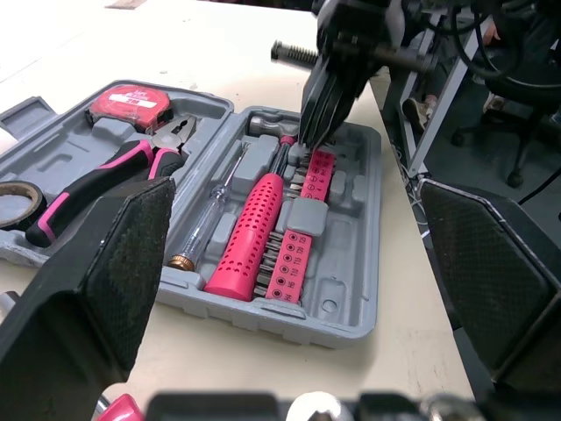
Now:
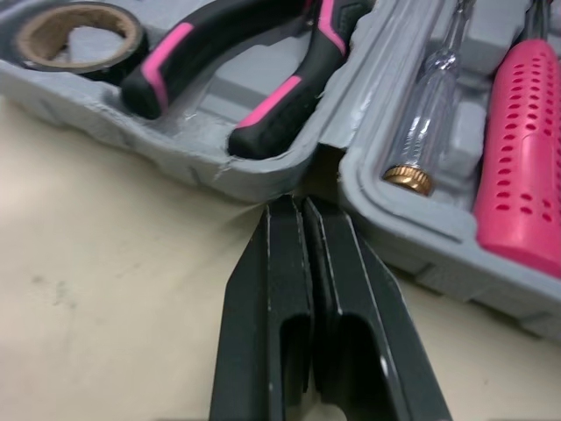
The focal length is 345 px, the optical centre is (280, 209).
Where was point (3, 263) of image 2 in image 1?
out of view
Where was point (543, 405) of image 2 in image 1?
[261, 362]
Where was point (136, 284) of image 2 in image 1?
hidden
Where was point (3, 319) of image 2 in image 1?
out of view
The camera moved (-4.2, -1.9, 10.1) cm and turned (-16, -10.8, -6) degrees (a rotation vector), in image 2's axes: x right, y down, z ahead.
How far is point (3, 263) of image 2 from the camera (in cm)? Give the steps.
Same point in image 1: out of view, so can't triangulate
Estimated depth ≈ 9.8 cm
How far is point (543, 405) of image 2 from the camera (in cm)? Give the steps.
Same point in image 1: (261, 362)
Lens distortion: small
Corrected for the turn = (261, 362) rotated by (16, 10.8, 6) degrees = (316, 258)
Parallax in x = 316 - 543 = -227 px
Pixels from centre = 316 - 280 = 36 px
Depth = (focal length * move right - pixels from centre * move ahead) / parallax = (345 * (-4.2) - 36 * 10.1) / (-227) = (-1449 - 363.6) / (-227) = -1812.6 / (-227) = 8.0 cm
